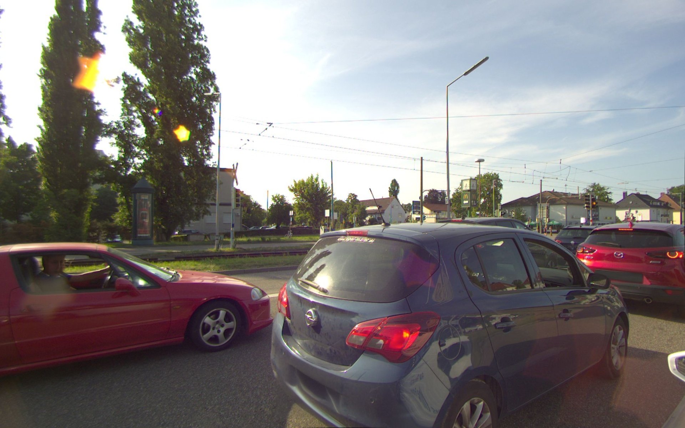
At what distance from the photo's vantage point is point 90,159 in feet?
108

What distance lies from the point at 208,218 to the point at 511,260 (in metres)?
63.3

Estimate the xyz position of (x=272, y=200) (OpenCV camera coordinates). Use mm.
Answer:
(-11715, -2401, 56651)

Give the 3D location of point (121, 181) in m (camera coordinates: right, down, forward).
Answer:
(-20.73, -3.14, 32.53)

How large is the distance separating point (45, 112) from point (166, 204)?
1354 centimetres

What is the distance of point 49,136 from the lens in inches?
1305

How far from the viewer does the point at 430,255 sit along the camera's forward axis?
2.10m

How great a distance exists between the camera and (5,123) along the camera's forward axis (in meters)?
36.5

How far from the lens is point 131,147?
34432 mm

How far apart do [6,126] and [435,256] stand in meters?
50.3

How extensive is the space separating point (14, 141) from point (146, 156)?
114ft

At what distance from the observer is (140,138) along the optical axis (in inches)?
1371

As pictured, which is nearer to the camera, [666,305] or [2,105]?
[666,305]

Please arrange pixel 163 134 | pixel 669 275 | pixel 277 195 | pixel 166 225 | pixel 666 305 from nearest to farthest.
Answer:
pixel 669 275
pixel 666 305
pixel 163 134
pixel 166 225
pixel 277 195

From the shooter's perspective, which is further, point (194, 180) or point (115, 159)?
point (194, 180)

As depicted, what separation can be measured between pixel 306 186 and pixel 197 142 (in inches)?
940

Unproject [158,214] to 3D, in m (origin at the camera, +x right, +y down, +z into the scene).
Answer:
(-18.62, -0.23, 34.95)

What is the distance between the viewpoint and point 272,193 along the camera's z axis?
184 feet

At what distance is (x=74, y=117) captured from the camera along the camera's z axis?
111 ft

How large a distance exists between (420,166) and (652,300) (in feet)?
128

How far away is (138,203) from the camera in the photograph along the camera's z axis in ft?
90.3

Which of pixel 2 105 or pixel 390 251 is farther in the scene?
pixel 2 105

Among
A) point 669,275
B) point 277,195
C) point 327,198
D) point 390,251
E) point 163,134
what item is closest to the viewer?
point 390,251
